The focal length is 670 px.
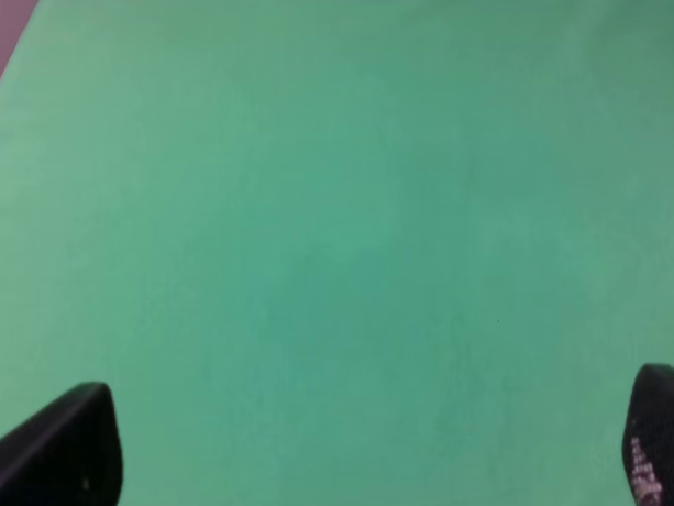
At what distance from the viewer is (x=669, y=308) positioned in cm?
39.9

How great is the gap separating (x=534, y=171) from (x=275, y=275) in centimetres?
18.8

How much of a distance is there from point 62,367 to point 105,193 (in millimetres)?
113

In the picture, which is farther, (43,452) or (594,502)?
(594,502)

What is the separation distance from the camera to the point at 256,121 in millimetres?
451

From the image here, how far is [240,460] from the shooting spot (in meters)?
0.338

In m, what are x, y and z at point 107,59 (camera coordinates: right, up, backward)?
(-0.159, 0.134, -0.468)

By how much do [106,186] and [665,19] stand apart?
0.441 meters

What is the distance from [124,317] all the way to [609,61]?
1.277 feet

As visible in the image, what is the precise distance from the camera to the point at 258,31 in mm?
493

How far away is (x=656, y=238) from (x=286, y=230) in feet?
0.763

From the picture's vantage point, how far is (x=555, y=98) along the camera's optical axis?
48.0 cm

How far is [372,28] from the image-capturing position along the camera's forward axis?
50.3 centimetres

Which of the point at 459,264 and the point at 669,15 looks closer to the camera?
the point at 459,264

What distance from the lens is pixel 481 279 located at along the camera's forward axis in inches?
15.77

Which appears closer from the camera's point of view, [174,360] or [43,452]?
[43,452]

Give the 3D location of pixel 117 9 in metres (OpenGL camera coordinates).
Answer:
(-0.160, 0.178, -0.493)

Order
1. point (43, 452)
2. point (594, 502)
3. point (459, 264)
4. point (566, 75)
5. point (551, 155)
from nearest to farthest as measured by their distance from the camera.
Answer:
1. point (43, 452)
2. point (594, 502)
3. point (459, 264)
4. point (551, 155)
5. point (566, 75)

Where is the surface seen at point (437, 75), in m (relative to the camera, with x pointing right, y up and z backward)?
(0.072, 0.128, -0.483)

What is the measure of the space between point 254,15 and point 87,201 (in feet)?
0.635

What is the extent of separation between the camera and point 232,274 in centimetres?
39.1

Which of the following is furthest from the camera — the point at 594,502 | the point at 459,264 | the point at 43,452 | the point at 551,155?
the point at 551,155

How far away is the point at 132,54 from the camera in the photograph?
1.549 feet
